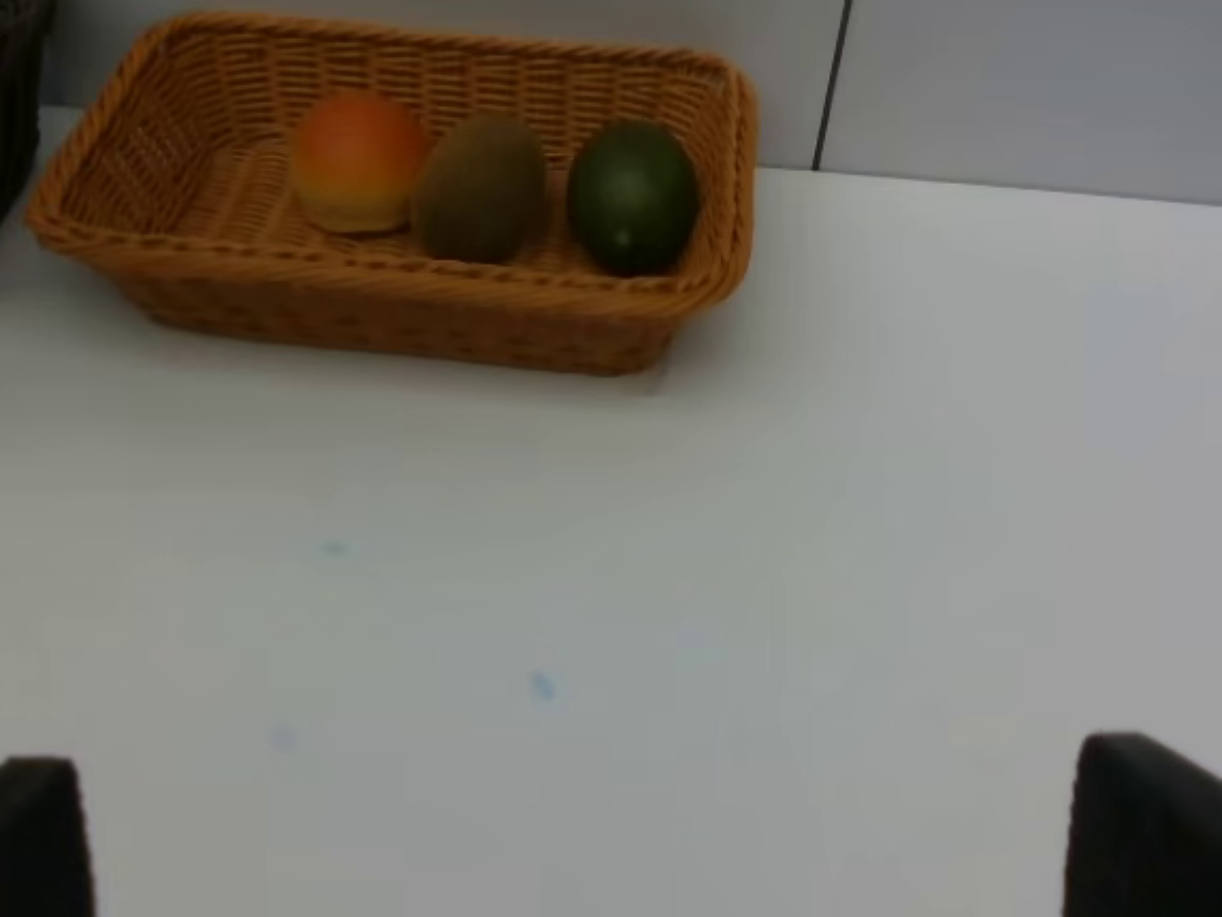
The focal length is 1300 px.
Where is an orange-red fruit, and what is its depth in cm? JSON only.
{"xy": [357, 152], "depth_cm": 60.3}
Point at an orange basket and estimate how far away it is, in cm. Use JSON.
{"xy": [167, 190], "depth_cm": 62.8}
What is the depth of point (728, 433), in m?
0.554
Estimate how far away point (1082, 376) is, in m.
0.585
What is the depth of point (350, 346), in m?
0.575
